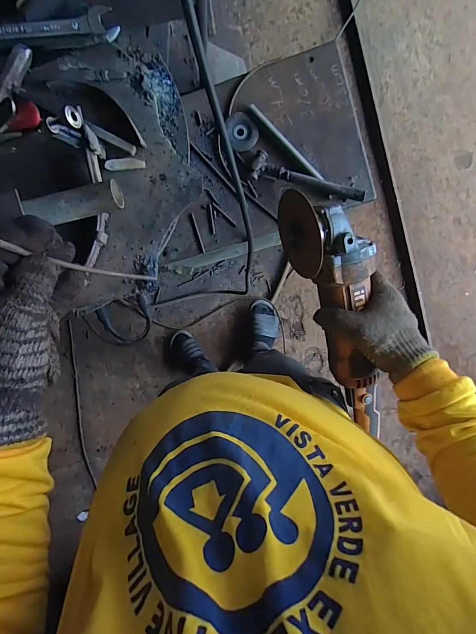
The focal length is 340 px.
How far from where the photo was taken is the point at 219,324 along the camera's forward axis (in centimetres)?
125.8

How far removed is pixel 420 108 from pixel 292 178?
855 mm

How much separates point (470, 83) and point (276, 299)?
101.7 cm

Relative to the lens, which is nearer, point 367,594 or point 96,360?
point 367,594

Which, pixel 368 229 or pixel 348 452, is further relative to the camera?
pixel 368 229

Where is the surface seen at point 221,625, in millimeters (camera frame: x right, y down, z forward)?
(-8, 147, 162)

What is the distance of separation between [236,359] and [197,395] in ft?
3.059

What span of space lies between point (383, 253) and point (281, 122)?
720 millimetres

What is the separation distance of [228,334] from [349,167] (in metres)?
0.715

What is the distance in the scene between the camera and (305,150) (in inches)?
27.54

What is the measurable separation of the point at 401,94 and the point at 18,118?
4.345 feet

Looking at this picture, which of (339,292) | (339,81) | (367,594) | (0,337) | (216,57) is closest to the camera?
(367,594)

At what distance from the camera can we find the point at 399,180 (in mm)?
1193

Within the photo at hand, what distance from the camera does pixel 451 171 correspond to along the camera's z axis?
3.939 feet

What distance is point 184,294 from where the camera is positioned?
126.6 centimetres

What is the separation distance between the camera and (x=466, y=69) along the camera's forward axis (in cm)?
119.5

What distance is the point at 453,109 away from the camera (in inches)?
46.48

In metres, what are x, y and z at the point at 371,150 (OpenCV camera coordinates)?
(0.465, -0.578, 1.183)

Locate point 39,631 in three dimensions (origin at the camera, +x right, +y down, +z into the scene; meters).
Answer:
(-0.150, 0.237, 0.256)

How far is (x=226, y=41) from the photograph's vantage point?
1.153 meters

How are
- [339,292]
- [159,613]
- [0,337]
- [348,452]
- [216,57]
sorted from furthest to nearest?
1. [216,57]
2. [339,292]
3. [348,452]
4. [0,337]
5. [159,613]

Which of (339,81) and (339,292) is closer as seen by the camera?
(339,292)

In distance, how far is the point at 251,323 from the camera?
1.212m
